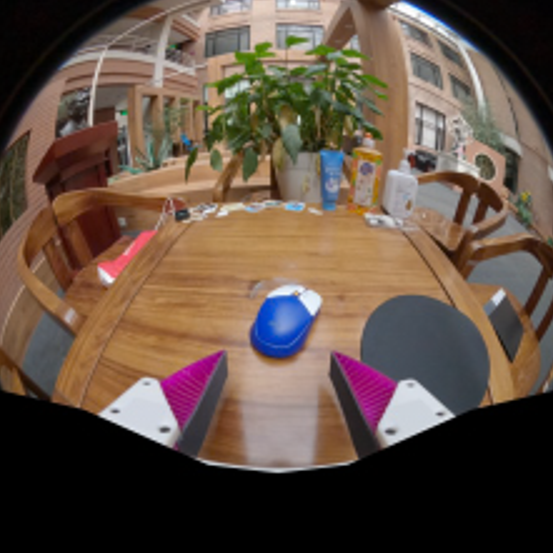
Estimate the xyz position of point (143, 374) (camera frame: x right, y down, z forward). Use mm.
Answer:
(-150, 111, 195)

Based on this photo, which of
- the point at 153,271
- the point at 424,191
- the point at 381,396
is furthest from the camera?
the point at 424,191

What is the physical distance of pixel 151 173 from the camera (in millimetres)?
1887

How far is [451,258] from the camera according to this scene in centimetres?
68.5

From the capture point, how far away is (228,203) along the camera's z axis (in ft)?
1.938

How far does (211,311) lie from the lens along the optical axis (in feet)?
0.904

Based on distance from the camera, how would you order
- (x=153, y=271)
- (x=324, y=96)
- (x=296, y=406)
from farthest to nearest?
1. (x=324, y=96)
2. (x=153, y=271)
3. (x=296, y=406)

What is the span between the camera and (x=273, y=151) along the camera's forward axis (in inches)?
32.18

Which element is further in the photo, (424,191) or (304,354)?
(424,191)

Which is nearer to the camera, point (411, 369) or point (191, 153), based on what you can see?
point (411, 369)

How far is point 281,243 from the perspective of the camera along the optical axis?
407mm

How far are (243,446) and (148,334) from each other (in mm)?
182

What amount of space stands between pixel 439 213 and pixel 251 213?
1.257 m

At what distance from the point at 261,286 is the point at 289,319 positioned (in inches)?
4.09

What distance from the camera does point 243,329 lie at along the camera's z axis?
0.254 m

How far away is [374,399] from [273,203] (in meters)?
0.555

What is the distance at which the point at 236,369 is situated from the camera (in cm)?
21.2

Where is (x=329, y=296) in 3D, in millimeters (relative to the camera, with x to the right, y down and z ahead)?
(72, 28, 295)

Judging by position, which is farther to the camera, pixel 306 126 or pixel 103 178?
pixel 103 178

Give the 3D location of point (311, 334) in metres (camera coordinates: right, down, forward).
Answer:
(0.041, 0.067, 0.248)

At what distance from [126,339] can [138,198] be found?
0.726 m

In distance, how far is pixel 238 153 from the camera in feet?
3.145

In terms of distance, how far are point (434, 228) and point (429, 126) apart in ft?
25.185
